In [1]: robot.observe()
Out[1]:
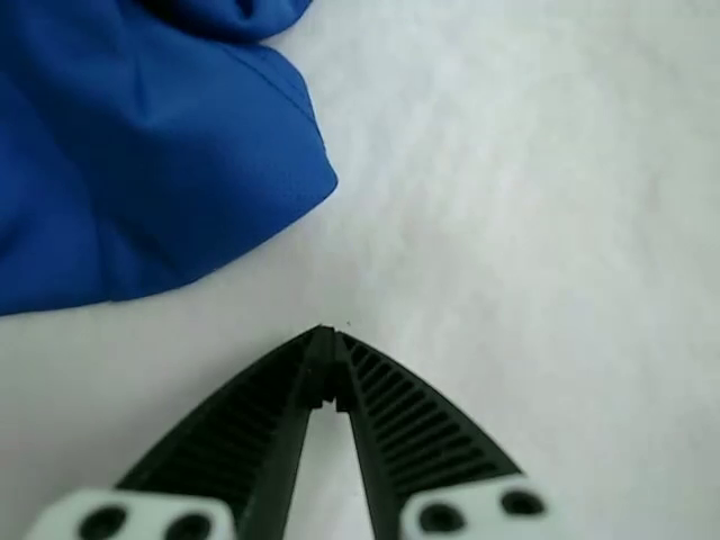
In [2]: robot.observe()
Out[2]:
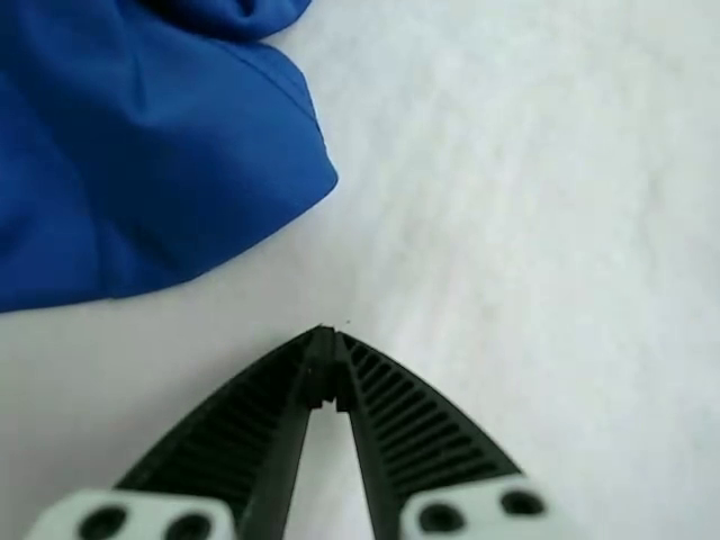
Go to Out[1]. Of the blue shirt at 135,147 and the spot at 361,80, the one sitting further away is the spot at 361,80.
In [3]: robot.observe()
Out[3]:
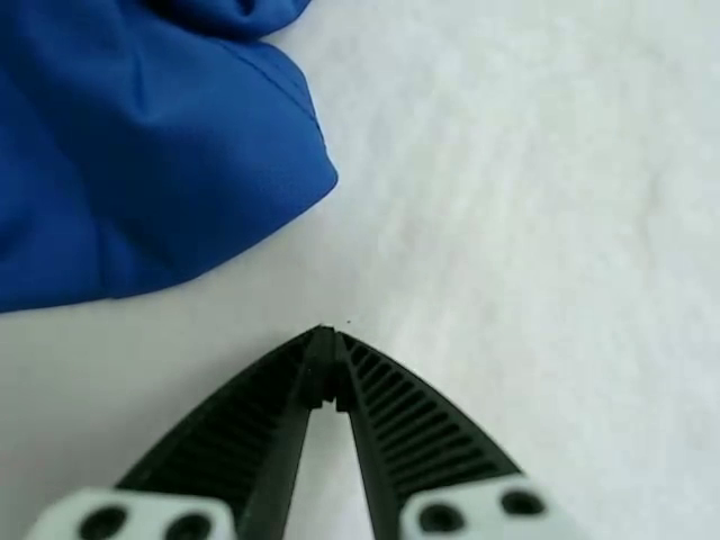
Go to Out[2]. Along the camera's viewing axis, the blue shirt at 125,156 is 4.5 inches out.
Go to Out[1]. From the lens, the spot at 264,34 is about 5.2 inches away.
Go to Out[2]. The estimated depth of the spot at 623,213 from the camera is 5.1 inches.
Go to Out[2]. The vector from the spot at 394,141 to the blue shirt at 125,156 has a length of 2.7 inches.
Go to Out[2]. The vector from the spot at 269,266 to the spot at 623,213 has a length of 3.7 inches.
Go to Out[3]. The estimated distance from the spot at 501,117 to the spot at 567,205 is 1.1 inches.
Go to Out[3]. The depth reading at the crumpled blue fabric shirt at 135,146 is 4.3 inches.
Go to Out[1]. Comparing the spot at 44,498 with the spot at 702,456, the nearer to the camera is the spot at 702,456.
